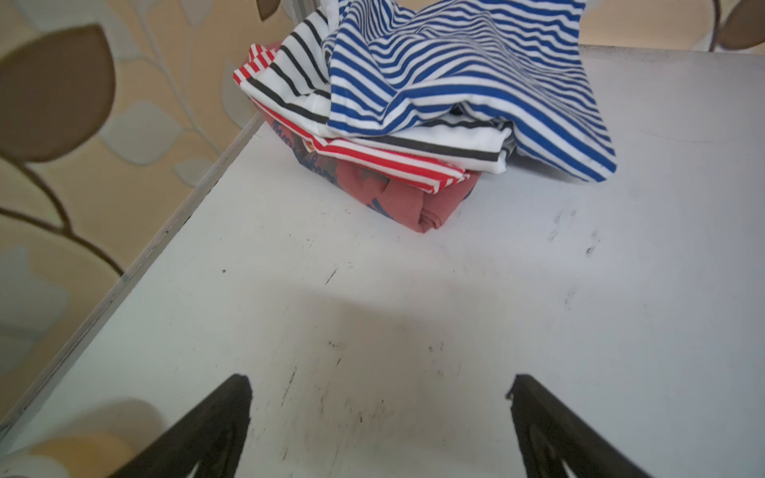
How far should I advance the hand so its fingertips are level with the folded dusty-red cloth at (397, 198)? Answer: around 12.0 centimetres
is the gripper right of the folded dusty-red cloth at (397, 198)
(yes/no) Answer: no
